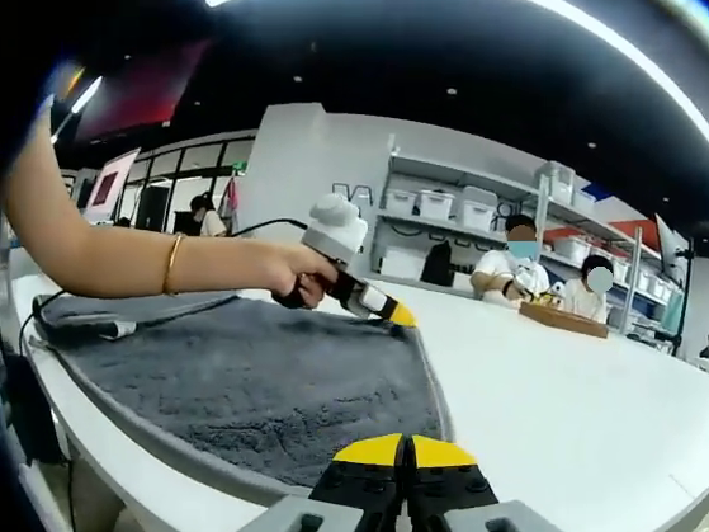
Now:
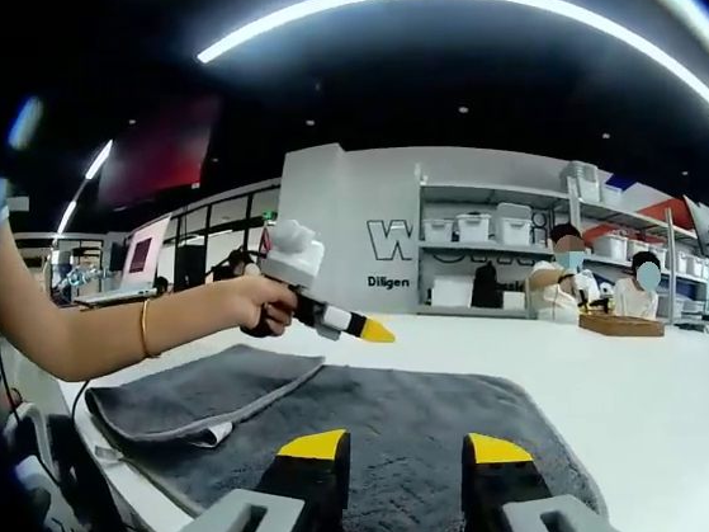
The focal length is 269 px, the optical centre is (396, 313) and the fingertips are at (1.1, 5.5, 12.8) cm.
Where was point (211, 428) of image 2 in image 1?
[117, 322]
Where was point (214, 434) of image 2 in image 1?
[118, 329]
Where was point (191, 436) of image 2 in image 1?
[99, 327]
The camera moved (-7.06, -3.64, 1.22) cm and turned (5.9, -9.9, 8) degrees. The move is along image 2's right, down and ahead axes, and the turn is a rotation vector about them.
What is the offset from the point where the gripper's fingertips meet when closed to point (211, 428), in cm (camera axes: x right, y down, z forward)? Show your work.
Match in image 1: (117, 322)
Lens distortion: too large to triangulate
Estimated depth ≈ 17.0 cm
Right of the camera ≈ -15.5 cm
Down from the camera ≈ 9.6 cm
From the fingertips = (right, down, depth) - fingertips = (-15.5, 9.6, 17.0) - (1.1, 5.5, 12.8) = (-16.6, 4.1, 4.2) cm
Would the fingertips close on that exact spot? no
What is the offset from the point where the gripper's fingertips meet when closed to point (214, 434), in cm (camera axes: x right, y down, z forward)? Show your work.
Match in image 1: (118, 329)
Lens distortion: too large to triangulate
Estimated depth ≈ 16.8 cm
Right of the camera ≈ -15.0 cm
Down from the camera ≈ 10.0 cm
From the fingertips = (right, down, depth) - fingertips = (-15.0, 10.0, 16.8) - (1.1, 5.5, 12.8) = (-16.1, 4.5, 4.0) cm
Would the fingertips close on that exact spot? no
